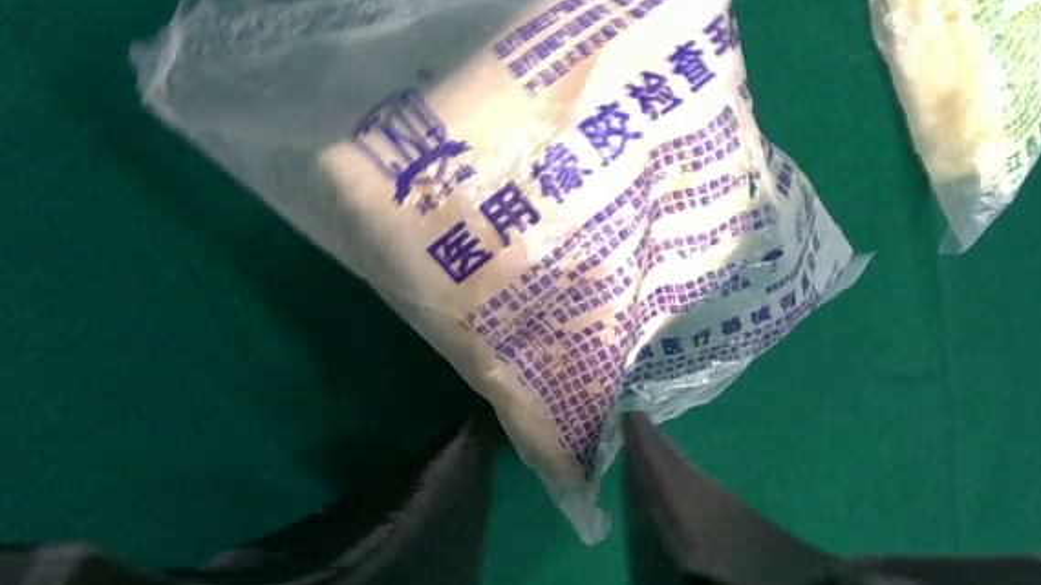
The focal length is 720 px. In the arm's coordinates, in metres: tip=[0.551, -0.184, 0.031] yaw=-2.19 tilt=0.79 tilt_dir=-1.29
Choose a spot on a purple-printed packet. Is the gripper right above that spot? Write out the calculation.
Purple-printed packet: at (586, 205)
Where the gripper would land: (557, 423)
Error right in the image: about -0.011 m (measured parallel to the ground, though from here the point appears right of the landing spot)
Error up in the image: about 0.048 m
Image right, in the arm's axes = (cos(yaw), sin(yaw)) = (cos(-2.19), sin(-2.19)) = (-0.580, -0.814)
Image up, in the arm's axes = (-sin(yaw), cos(yaw)) = (0.814, -0.580)
Move = error right * image right + error up * image up = -0.011 * (-0.580, -0.814) + 0.048 * (0.814, -0.580) = (0.045, -0.019) m
Target = tip + move = (0.551, -0.184) + (0.045, -0.019) = (0.596, -0.203) m
Length of the move = sqrt(0.045^2 + (-0.019)^2) = 0.049 m
Lined up (within 0.02 m)? 0.049 >= 0.02, so no
